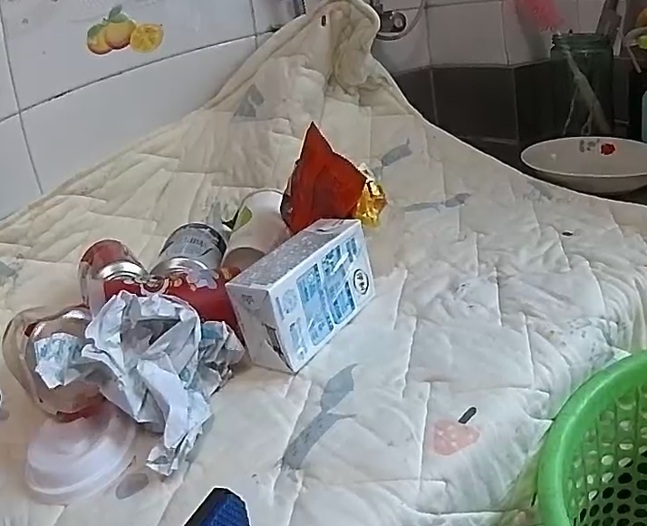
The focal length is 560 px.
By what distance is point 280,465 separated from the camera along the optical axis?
0.966 feet

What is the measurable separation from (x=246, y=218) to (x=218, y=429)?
208mm

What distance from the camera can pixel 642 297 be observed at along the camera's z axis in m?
0.370

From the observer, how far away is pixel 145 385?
12.83 inches

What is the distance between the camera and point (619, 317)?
357 mm

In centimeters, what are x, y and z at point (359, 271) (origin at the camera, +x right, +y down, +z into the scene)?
(2.7, 0.6, 41.5)

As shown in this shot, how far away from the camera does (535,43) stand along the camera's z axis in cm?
81.0

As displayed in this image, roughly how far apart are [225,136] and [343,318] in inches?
13.63

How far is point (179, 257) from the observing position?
0.440m

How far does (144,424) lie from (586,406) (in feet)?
0.966

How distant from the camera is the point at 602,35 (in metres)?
0.720

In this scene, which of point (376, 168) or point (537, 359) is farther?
point (376, 168)

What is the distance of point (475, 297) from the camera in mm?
396

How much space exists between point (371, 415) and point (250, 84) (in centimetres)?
47.6

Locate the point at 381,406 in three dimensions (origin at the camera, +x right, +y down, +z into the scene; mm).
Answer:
(32, 83, 316)

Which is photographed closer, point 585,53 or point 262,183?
point 262,183

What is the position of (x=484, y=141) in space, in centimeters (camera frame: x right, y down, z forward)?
(25.0, -20.1, 86.0)

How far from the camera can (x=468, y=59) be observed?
0.848m

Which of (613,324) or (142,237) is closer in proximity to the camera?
(613,324)

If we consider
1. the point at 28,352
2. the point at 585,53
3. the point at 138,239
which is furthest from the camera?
the point at 585,53

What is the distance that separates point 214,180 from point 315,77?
16.6 centimetres

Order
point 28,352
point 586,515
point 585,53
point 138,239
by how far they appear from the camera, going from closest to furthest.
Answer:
point 28,352 < point 586,515 < point 138,239 < point 585,53
